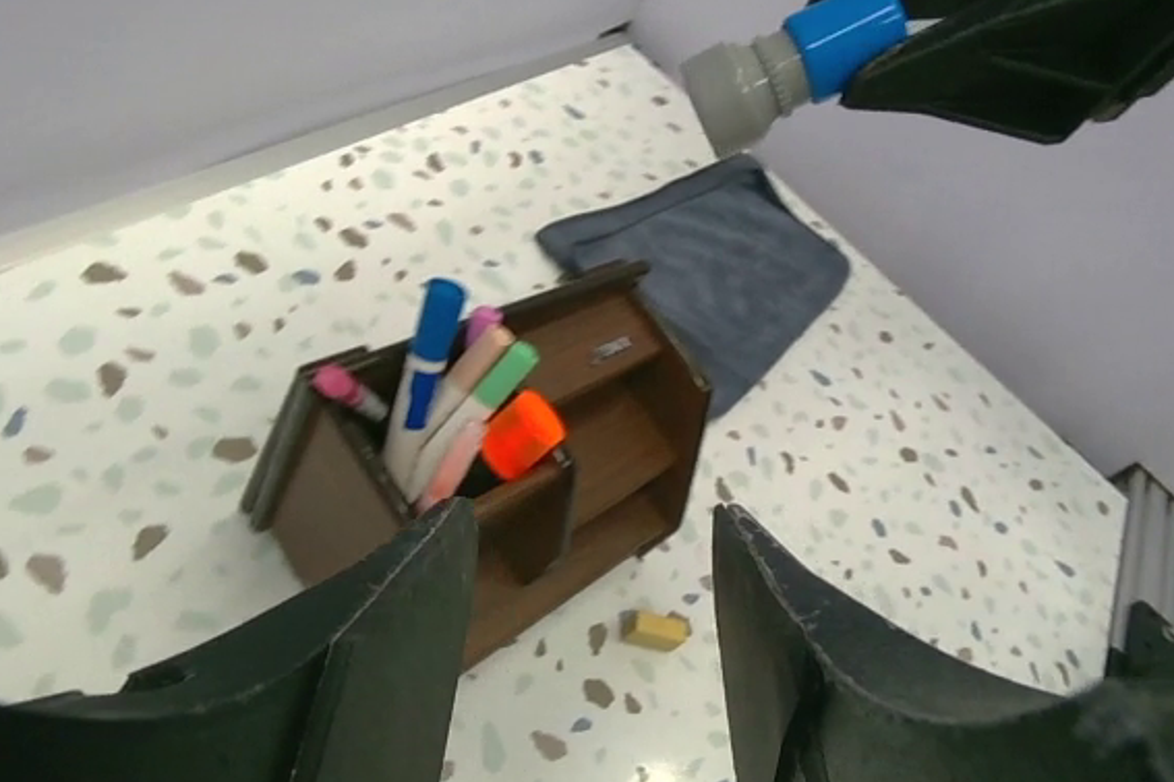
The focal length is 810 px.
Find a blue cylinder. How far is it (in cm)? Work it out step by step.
Pixel: (856, 25)
Edge pixels: (803, 59), (903, 13)
Size in pixels = sqrt((903 - 803)**2 + (59 - 13)**2) = 110 px
Actual size ~ 3.1 cm
Depth = focal length * actual size / size in pixels = 810 * 3.1 / 110 = 22.8 cm
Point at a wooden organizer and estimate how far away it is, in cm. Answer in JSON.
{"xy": [597, 503], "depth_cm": 40.3}
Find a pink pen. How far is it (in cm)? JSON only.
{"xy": [450, 472], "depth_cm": 29.3}
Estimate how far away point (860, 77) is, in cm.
23.6
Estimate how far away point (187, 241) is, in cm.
47.7
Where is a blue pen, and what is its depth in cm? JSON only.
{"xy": [442, 311], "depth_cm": 31.1}
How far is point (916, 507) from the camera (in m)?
0.66
